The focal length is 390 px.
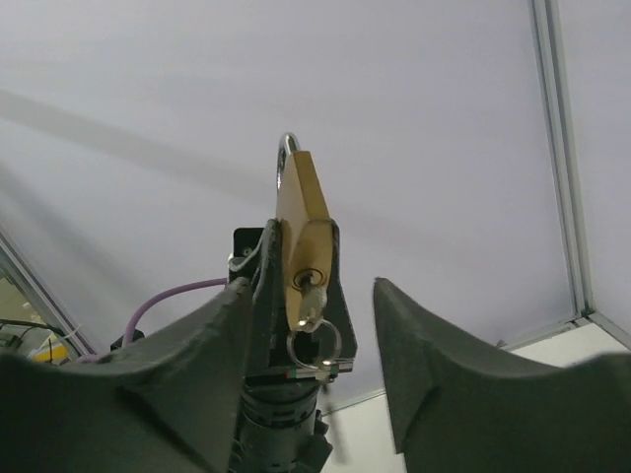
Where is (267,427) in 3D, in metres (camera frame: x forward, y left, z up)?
(0.252, 0.033, -0.124)

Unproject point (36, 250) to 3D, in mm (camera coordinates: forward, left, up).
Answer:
(722, 532, -22)

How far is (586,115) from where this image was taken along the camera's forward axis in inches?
24.72

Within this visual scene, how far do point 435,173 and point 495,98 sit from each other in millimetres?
163

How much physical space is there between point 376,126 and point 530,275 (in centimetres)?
46.5

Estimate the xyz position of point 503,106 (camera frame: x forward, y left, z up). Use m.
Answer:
(0.675, -0.330, 0.235)

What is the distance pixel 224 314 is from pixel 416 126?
65.0 cm

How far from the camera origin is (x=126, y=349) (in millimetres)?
79

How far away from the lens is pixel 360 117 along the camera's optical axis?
668 millimetres

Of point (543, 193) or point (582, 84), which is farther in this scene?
point (543, 193)

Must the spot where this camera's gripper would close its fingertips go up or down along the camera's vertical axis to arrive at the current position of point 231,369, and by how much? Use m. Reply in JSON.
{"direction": "down", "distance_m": 0.018}

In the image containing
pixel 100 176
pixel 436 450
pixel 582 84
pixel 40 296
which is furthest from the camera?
pixel 40 296

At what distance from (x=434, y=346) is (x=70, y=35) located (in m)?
0.746

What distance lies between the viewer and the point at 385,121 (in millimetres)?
672

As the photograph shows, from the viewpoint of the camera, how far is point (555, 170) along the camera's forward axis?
71.9 cm

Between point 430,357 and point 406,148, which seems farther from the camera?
point 406,148

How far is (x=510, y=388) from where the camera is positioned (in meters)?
0.045

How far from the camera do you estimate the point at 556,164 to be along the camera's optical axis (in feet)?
2.332

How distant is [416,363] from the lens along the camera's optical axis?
82 millimetres

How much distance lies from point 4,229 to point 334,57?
673 mm

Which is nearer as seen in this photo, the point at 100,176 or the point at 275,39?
the point at 275,39

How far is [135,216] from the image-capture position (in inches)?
27.91

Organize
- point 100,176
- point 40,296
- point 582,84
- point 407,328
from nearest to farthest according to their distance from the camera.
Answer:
point 407,328
point 582,84
point 100,176
point 40,296

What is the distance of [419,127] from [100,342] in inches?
30.48

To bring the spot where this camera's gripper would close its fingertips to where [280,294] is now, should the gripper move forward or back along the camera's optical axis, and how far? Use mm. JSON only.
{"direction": "forward", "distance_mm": 34}

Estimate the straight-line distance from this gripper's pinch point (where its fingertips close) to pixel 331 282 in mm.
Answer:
37

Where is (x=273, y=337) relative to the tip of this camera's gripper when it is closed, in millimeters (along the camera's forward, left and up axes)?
(49, 21, -33)
